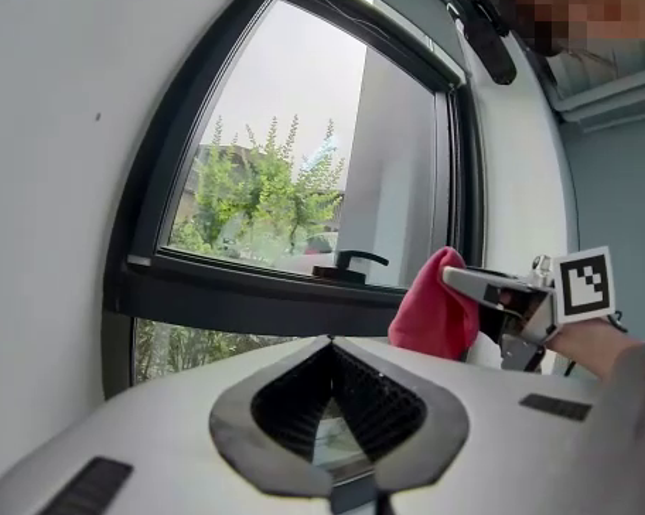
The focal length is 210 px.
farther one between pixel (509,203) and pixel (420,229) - pixel (420,229)
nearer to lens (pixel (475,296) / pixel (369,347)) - pixel (369,347)
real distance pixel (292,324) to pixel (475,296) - 27 cm
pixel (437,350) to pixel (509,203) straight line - 49 cm
